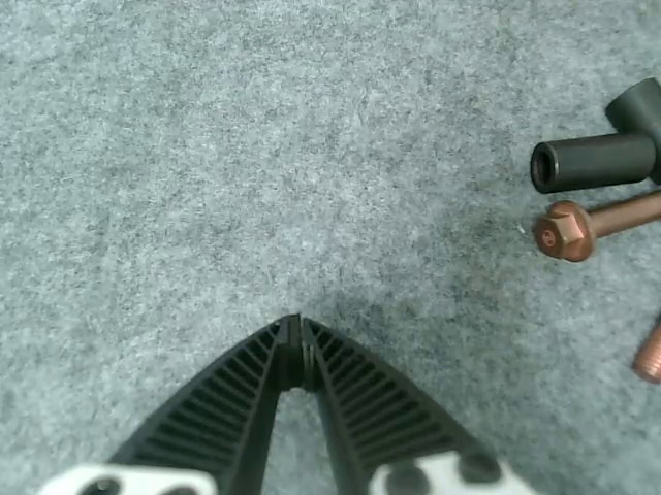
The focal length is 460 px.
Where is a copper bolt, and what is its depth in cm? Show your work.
Pixel: (568, 232)
Edges: (535, 234), (641, 224)
Size in the image = √((641 - 535)² + (234 - 224)²) = 106 px
Physical size ≈ 3.6 cm
Distance from the camera = focal length × physical size / size in the image = 460 × 3.6 / 106 = 15.6 cm
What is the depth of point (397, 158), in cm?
17.4
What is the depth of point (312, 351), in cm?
11.3
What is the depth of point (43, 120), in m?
0.180
